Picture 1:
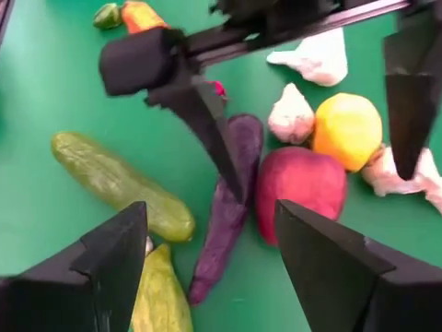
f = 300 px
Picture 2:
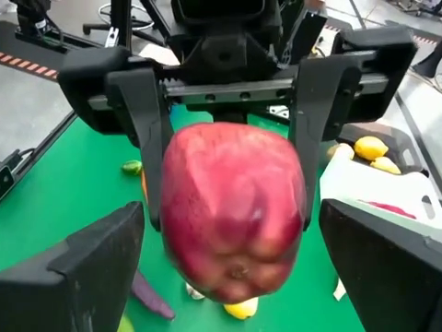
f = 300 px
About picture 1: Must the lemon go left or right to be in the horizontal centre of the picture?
Left.
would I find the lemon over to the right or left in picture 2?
Right.
